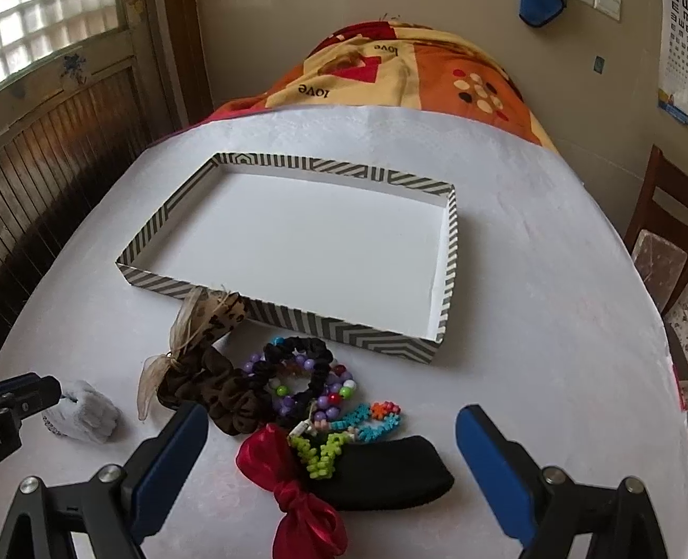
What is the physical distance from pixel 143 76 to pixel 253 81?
302 millimetres

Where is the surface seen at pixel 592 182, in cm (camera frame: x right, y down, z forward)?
(74.7, -31.6, 73.0)

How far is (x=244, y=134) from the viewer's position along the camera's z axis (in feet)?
1.538

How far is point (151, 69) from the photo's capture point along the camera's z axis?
1.815 ft

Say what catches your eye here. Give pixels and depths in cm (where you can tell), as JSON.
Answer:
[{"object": "wooden chair", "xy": [671, 230]}, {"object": "striped shallow box", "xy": [286, 320], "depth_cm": 26.1}, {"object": "pale blue fuzzy band", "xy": [86, 415]}, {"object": "black band", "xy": [391, 473]}, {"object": "patterned orange blanket", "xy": [397, 77], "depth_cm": 50.1}, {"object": "sheer bow", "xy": [186, 327], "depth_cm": 21.4}]

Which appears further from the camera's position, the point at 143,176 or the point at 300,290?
the point at 143,176

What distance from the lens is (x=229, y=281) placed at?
309mm

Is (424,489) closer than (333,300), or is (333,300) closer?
(424,489)

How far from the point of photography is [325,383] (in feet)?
0.741

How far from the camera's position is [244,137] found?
46.6 cm

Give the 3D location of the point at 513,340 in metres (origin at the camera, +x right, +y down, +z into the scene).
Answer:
(0.162, 0.054, 0.273)

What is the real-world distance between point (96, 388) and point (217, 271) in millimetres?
174

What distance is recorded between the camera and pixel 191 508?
168mm

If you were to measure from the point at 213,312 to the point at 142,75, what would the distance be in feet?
2.333

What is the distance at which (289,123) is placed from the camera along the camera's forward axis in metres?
0.471

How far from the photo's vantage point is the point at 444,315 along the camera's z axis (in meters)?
0.256

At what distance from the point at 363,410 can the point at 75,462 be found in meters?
0.260

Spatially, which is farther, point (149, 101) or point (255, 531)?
point (149, 101)
